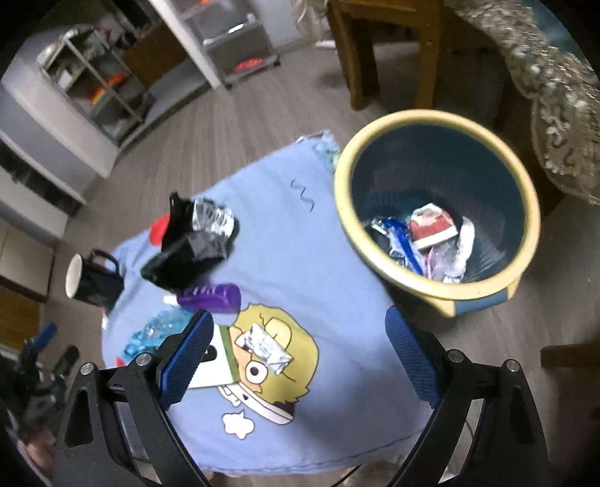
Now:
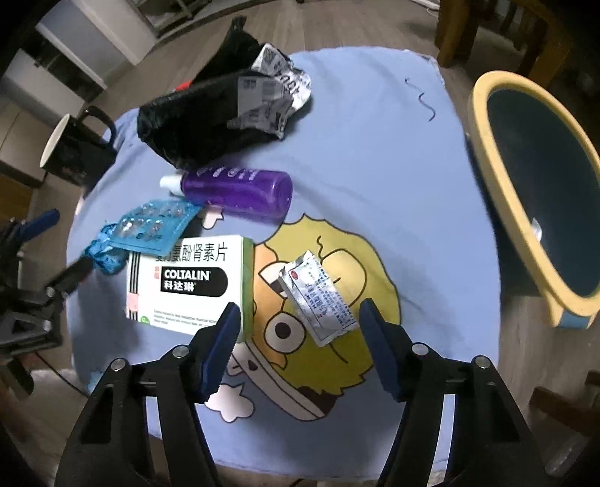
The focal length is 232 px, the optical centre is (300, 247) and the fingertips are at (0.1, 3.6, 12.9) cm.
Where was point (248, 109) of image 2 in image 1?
[200, 250]
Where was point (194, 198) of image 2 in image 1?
[187, 307]
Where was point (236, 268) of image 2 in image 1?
[220, 343]
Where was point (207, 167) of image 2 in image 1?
[188, 288]
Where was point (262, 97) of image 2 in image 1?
[204, 241]
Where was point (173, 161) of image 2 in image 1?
[168, 290]
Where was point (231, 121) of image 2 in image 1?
[193, 259]
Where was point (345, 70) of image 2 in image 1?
[253, 189]
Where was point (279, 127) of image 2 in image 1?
[222, 250]
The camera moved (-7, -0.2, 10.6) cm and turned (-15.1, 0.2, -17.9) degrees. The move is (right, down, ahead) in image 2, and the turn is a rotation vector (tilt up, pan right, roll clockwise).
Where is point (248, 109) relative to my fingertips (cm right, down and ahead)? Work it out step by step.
Same point in image 1: (200, 250)
Lens distortion: too large to triangulate
Depth ≈ 14.0 cm
Right of the camera ≈ -3.7 cm
Down from the camera ≈ -9.7 cm
From the fingertips = (right, down, depth) − fingertips = (-3.7, -9.7, 14.0) − (0.1, 3.6, 12.9) = (-3.8, -13.3, 1.1) cm
Between the fingers? no
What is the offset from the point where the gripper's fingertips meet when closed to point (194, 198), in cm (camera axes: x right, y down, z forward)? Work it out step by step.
Same point in image 1: (187, 307)
Lens distortion: too large to triangulate
Depth ≈ 16.6 cm
Right of the camera ≈ -8.3 cm
Down from the camera ≈ -3.9 cm
From the fingertips = (right, down, depth) − fingertips = (-8.3, -3.9, 16.6) − (0.1, 3.6, 12.9) = (-8.4, -7.5, 3.7) cm
Between the fingers? no
